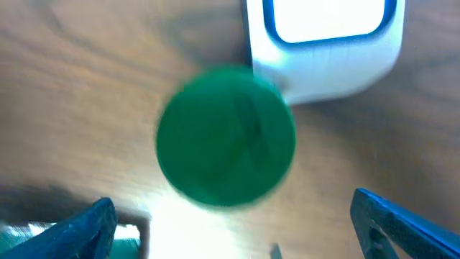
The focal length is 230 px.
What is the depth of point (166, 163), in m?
0.11
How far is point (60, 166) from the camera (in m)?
0.19
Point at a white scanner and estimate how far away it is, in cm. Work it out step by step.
Location: (324, 65)
Edge pixels: (251, 52), (399, 52)
Apparent size = 399 - 251 = 148 px
Physical size ≈ 8.0 cm
Depth = focal length * physical size / apparent size = 230 * 8.0 / 148 = 12.4 cm
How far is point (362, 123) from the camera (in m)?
0.19
